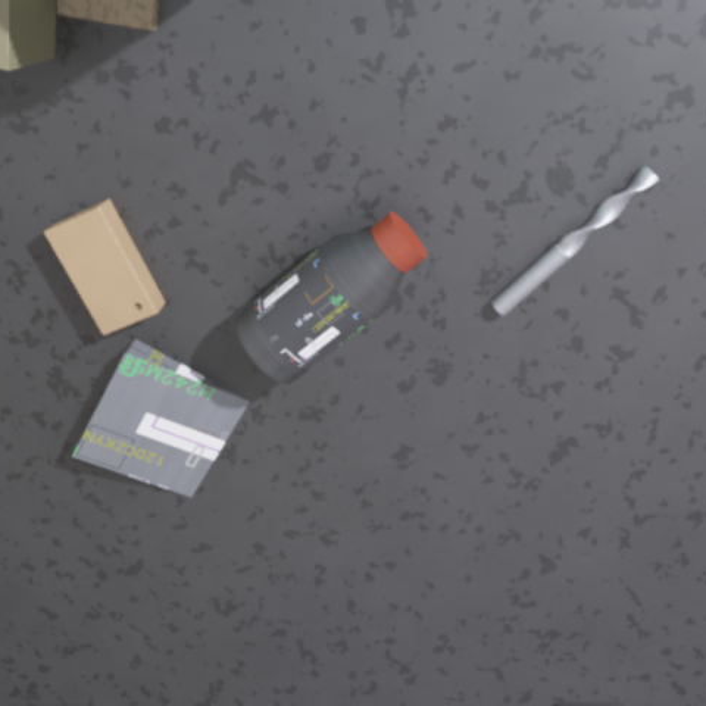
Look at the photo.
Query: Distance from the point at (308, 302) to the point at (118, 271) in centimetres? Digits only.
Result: 11.5
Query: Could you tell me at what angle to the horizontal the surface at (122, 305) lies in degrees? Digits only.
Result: 0
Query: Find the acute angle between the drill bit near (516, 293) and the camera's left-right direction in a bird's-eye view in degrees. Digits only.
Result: 47
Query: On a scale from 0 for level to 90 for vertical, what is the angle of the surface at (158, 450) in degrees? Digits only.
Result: 15
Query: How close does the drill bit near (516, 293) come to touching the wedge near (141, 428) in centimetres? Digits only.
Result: 15.7
